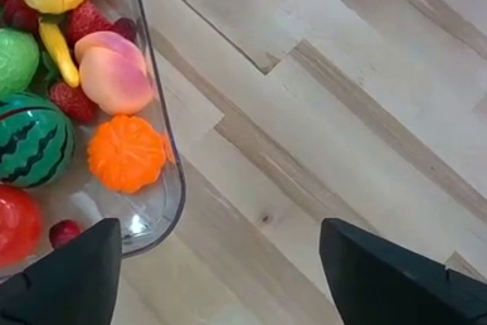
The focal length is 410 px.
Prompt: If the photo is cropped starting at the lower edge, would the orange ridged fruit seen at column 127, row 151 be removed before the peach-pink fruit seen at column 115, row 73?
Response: Yes

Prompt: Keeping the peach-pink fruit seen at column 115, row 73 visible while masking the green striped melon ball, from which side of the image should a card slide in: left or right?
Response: Left

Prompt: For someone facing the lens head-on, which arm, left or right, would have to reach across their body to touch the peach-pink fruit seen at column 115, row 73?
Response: Left

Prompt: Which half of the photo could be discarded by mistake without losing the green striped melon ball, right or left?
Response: Right

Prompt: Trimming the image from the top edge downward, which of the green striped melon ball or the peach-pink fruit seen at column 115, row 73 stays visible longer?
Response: The green striped melon ball

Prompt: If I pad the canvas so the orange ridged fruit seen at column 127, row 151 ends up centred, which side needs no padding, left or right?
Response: Right

